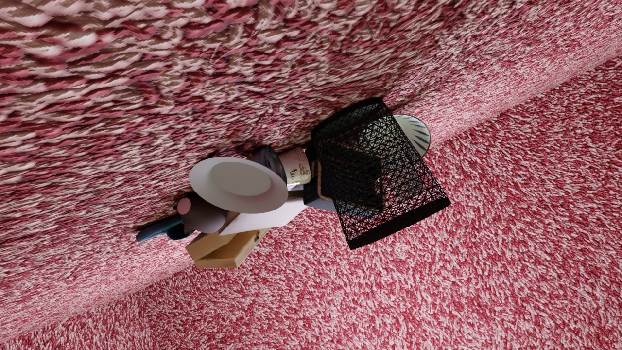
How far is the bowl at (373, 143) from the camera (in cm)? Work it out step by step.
Opposite edges: (359, 138), (430, 136)
Real size ~ 17.5 cm
Apparent size = sqrt((430 - 359)**2 + (138 - 136)**2) = 71 px
Focal length ~ 450 px
Distance from the camera = focal length * real size / apparent size = 450 * 17.5 / 71 = 110.9 cm
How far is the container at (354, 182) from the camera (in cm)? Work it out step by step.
Opposite edges: (303, 195), (383, 195)
Real size ~ 18.5 cm
Apparent size = 383 - 303 = 80 px
Distance from the camera = focal length * real size / apparent size = 450 * 18.5 / 80 = 104.1 cm
